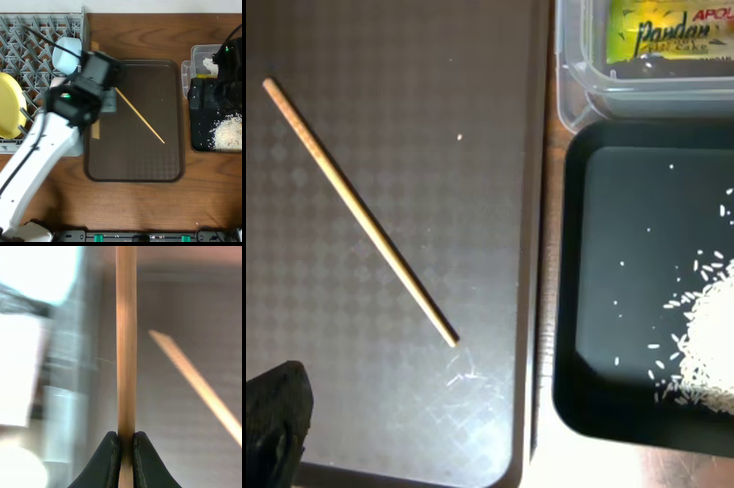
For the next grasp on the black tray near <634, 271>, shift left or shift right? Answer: right
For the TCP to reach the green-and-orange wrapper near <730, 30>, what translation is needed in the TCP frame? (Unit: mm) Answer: 115 to the right, 78 up, 197 forward
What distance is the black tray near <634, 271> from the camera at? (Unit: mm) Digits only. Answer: 285
